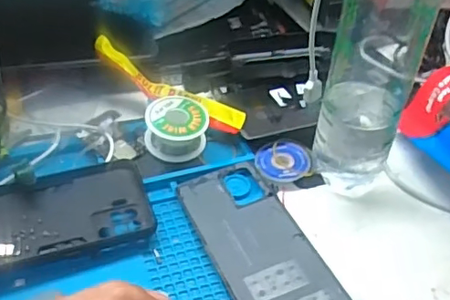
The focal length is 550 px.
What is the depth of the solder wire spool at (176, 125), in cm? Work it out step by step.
Edge pixels: (176, 95), (176, 163)
Actual size ≈ 5.9 cm
Apparent size = 163 − 95 = 68 px
Depth = focal length × actual size ÷ apparent size = 550 × 5.9 ÷ 68 = 47.7 cm
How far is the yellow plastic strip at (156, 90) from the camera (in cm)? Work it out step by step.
Edge pixels: (95, 49), (241, 130)
Actual size ≈ 15.3 cm
Apparent size = √((241 − 95)² + (130 − 49)²) = 167 px
Depth = focal length × actual size ÷ apparent size = 550 × 15.3 ÷ 167 = 50.4 cm
